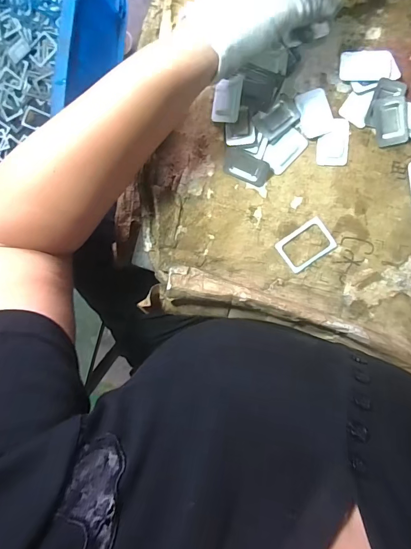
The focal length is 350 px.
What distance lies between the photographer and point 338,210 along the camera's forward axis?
12.27 inches

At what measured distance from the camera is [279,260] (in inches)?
13.06

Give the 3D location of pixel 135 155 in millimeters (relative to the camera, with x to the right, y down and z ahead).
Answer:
(-54, -94, 259)

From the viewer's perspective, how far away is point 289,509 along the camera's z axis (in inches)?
7.78

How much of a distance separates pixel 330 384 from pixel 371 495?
66 millimetres

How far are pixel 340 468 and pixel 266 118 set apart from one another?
260mm

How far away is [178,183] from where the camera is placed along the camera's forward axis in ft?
1.04

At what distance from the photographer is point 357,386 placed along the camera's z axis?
0.847ft

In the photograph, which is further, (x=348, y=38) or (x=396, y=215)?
(x=396, y=215)

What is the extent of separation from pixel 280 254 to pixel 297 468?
173 millimetres

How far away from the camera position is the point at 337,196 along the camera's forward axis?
12.11 inches

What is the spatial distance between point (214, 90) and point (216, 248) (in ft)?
0.48

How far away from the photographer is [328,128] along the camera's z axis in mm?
288

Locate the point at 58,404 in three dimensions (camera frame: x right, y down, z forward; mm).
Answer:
(-82, 70, 212)

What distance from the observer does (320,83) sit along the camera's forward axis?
0.28 metres

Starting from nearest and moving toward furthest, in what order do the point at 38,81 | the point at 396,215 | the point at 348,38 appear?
the point at 348,38
the point at 396,215
the point at 38,81

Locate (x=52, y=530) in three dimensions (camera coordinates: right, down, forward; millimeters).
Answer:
(-64, 105, 167)

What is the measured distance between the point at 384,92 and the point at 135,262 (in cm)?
27.5

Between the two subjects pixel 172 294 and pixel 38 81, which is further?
pixel 38 81

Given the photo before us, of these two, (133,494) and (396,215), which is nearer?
(133,494)

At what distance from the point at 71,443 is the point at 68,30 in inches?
16.82

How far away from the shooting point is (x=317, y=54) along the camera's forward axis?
0.27 meters

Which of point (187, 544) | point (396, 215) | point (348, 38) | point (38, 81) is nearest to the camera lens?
point (187, 544)
